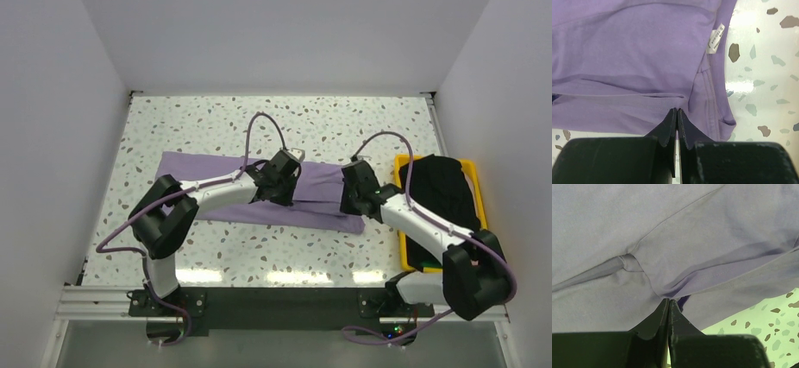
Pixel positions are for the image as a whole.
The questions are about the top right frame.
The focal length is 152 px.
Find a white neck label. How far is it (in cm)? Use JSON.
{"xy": [716, 38], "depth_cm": 15.3}
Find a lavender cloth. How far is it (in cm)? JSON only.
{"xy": [636, 57], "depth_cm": 17.5}
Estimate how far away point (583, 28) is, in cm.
17.0
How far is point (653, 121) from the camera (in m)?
0.192
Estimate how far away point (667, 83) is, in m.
0.175
